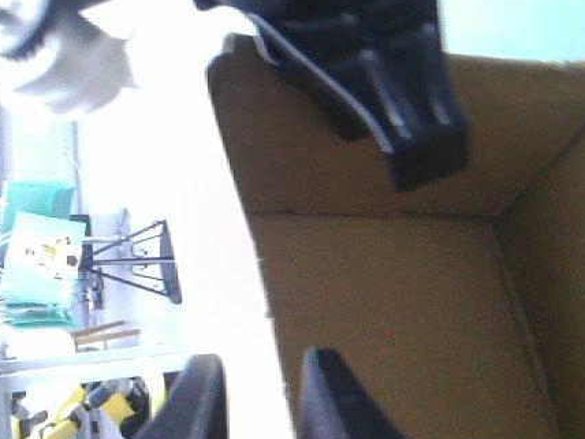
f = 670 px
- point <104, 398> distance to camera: 128.6 inches
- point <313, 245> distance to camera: 12.3 inches
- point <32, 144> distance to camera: 187.8 inches
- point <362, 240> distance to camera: 12.9 inches
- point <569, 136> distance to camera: 12.5 inches
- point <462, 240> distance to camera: 14.0 inches
